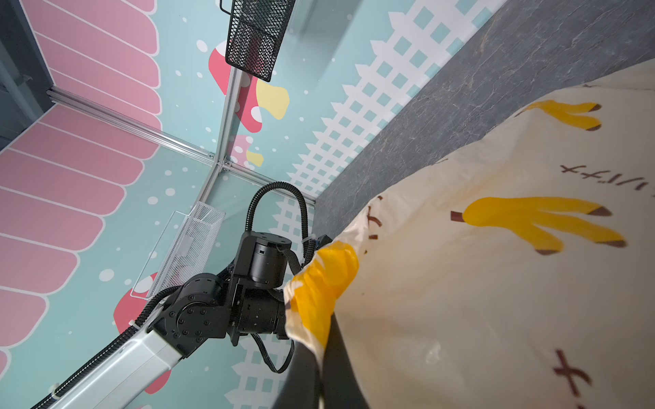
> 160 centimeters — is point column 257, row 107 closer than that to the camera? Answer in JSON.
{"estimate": true}
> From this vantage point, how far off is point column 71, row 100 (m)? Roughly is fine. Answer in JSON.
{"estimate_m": 0.73}
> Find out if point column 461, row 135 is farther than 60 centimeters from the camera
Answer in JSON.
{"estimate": false}
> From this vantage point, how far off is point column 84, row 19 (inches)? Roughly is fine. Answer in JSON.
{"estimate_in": 22}
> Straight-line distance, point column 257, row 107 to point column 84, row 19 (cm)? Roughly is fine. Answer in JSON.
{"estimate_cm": 44}
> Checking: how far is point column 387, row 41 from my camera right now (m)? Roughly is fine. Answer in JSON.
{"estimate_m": 0.52}
